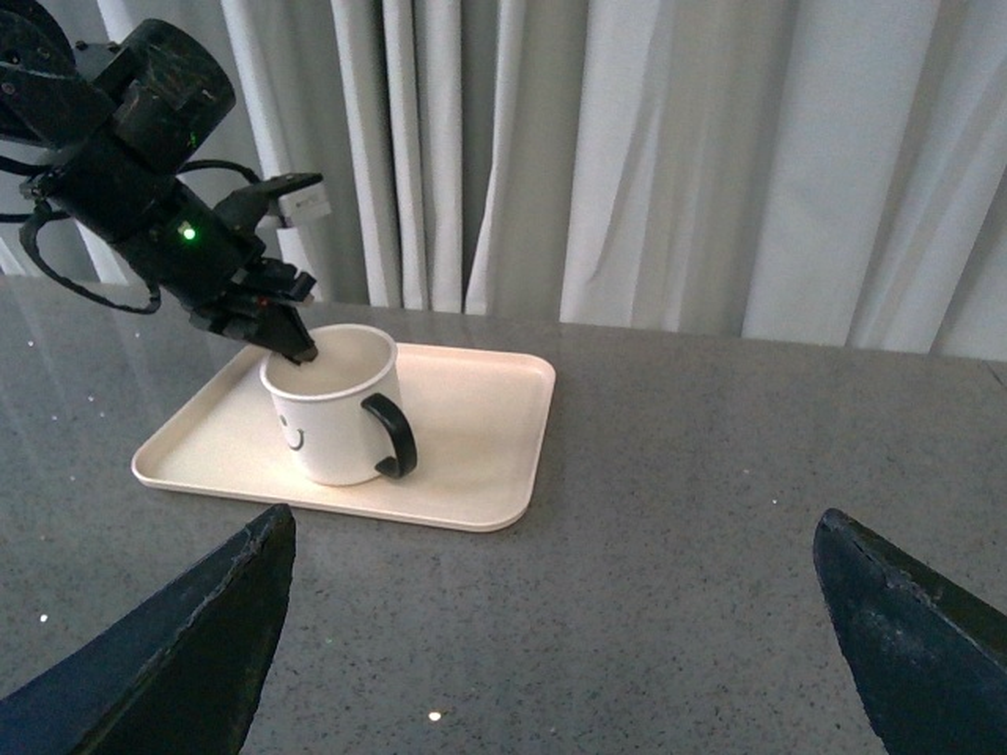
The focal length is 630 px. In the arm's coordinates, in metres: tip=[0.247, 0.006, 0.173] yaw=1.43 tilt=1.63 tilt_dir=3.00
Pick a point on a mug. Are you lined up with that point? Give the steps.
Mug: at (334, 417)
Spot straight below the gripper: below the image
Offset right in the image ≈ -0.125 m
Offset up in the image ≈ 0.283 m
Image right, in the arm's axes = (cos(yaw), sin(yaw)) = (cos(1.43), sin(1.43)) = (0.140, 0.990)
Image up, in the arm's axes = (-sin(yaw), cos(yaw)) = (-0.990, 0.140)
Move = offset right × image right + offset up × image up = -0.125 × (0.140, 0.990) + 0.283 × (-0.990, 0.140) = (-0.298, -0.084) m
New position = tip + move = (0.247, 0.006) + (-0.298, -0.084) = (-0.051, -0.078) m
Distance to move = √((-0.298)² + (-0.084)²) = 0.310 m
Lined up (within 0.02 m)? 0.310 ≥ 0.02, so no
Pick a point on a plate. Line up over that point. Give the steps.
Plate: at (474, 474)
Spot straight below the gripper: below the image
Offset right in the image ≈ -0.035 m
Offset up in the image ≈ 0.311 m
Image right, in the arm's axes = (cos(yaw), sin(yaw)) = (cos(1.43), sin(1.43)) = (0.140, 0.990)
Image up, in the arm's axes = (-sin(yaw), cos(yaw)) = (-0.990, 0.140)
Move = offset right × image right + offset up × image up = -0.035 × (0.140, 0.990) + 0.311 × (-0.990, 0.140) = (-0.313, 0.009) m
New position = tip + move = (0.247, 0.006) + (-0.313, 0.009) = (-0.066, 0.015) m
Distance to move = √((-0.313)² + 0.009²) = 0.313 m
Lined up before the move (within 0.02 m)? 0.313 ≥ 0.02, so no
